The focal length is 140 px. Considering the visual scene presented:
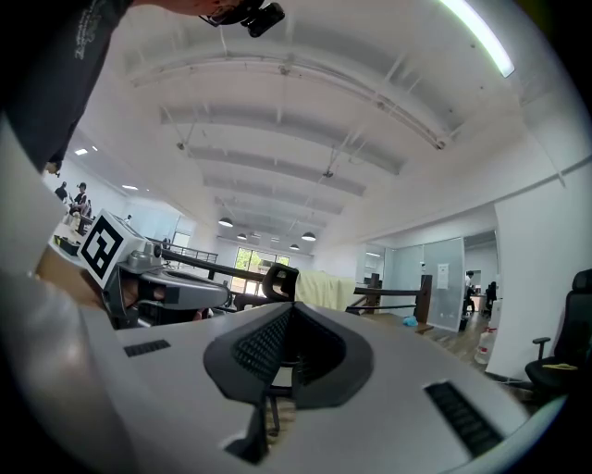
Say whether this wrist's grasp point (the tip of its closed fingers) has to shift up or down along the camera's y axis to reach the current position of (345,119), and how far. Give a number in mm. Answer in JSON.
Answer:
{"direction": "up", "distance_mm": 2033}

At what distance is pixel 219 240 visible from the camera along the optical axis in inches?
224.87

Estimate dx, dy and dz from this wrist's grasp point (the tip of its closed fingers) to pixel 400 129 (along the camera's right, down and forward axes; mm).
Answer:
(1784, -1841, 1597)

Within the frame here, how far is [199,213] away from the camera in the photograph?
5065mm

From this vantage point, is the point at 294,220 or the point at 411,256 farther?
the point at 294,220

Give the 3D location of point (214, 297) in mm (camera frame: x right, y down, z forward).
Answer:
(-97, 75, 143)

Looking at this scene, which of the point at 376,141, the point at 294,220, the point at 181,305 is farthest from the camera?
the point at 294,220

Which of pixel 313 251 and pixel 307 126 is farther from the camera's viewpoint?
pixel 313 251

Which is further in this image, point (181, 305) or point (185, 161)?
point (185, 161)

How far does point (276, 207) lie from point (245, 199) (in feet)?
4.00

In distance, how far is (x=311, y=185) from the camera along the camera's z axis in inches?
157.97

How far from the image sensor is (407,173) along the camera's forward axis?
238.5 cm

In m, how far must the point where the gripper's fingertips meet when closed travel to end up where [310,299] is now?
0.29

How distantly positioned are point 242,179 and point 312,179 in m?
2.21

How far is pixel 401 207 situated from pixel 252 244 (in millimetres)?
5464

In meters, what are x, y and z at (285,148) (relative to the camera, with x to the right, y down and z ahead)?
(-0.253, -1.957, 2.895)

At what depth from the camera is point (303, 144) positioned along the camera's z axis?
270.9cm

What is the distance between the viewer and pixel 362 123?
1.91 metres

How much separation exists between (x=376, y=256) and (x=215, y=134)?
6.02 metres

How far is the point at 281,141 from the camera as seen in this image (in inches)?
106.23

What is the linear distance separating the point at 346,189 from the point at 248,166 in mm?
2776

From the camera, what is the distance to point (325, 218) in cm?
560.1

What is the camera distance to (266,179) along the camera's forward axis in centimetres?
401.9

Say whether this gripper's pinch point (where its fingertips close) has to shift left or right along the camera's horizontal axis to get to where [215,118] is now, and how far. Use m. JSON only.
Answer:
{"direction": "left", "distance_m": 1.657}

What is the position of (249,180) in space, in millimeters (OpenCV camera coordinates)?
(-1517, -1715, 4213)

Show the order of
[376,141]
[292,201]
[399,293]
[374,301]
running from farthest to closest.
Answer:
1. [292,201]
2. [374,301]
3. [376,141]
4. [399,293]

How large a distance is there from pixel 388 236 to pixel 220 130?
4.59 m
